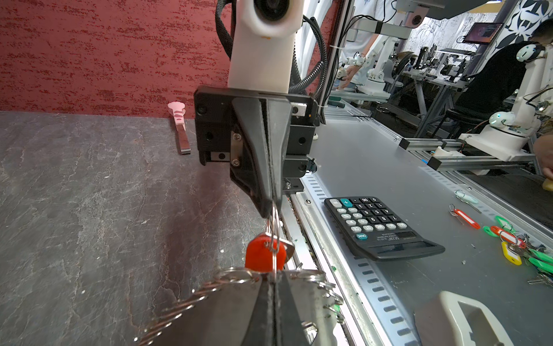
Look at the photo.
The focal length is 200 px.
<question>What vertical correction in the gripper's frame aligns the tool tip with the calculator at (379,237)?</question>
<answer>down: 12.4 centimetres</answer>
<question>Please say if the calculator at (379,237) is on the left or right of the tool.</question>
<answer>right</answer>
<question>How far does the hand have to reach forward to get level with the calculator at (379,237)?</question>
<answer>around 15.5 centimetres</answer>
